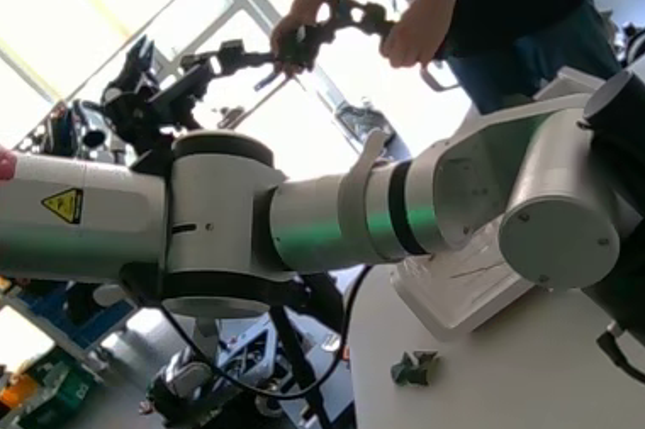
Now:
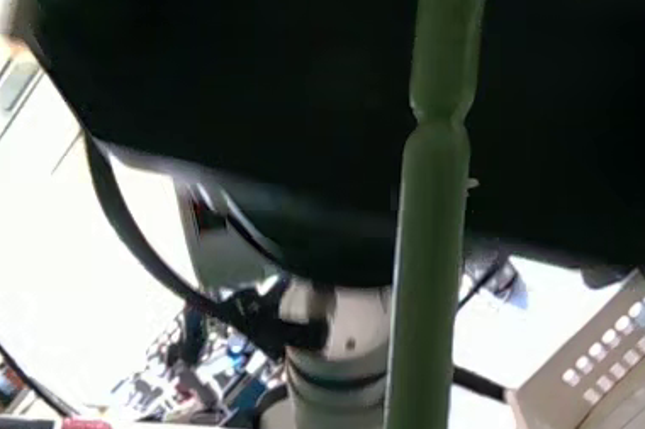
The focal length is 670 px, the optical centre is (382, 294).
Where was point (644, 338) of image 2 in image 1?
hidden
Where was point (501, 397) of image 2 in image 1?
hidden
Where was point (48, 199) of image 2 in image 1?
out of view
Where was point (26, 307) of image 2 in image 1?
out of view
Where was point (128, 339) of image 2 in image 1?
out of view
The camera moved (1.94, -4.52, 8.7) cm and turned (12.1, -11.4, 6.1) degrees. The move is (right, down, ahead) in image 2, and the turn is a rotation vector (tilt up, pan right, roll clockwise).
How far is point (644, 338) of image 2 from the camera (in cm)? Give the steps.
Match in image 1: hidden, so can't triangulate
Estimated depth ~ 90.2 cm
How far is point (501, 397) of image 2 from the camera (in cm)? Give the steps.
Match in image 1: hidden, so can't triangulate
Estimated depth ~ 136.6 cm
